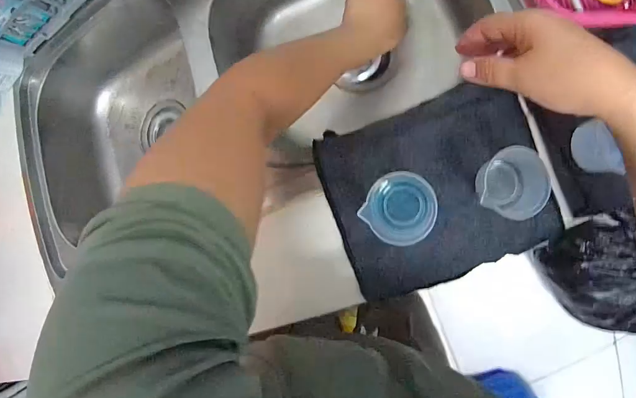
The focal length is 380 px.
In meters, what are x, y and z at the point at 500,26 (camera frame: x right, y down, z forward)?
(0.114, -0.113, 0.208)

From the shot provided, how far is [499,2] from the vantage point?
0.33 metres

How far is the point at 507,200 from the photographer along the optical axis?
0.26 m

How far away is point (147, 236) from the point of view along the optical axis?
0.521ft

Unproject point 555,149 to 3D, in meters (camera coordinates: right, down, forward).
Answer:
(0.217, -0.047, 0.302)

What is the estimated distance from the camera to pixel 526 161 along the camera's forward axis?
257mm

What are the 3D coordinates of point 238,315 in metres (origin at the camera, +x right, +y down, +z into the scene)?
(-0.040, 0.056, 0.178)

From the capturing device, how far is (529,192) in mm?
257

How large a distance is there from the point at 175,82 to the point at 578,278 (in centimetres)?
103.8

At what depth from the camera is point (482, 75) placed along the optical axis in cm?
22.4

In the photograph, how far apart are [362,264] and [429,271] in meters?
0.06

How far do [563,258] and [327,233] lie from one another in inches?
31.18

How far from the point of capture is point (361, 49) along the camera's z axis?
0.38m

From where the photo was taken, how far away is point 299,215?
1.181ft

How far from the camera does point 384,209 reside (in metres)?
0.28
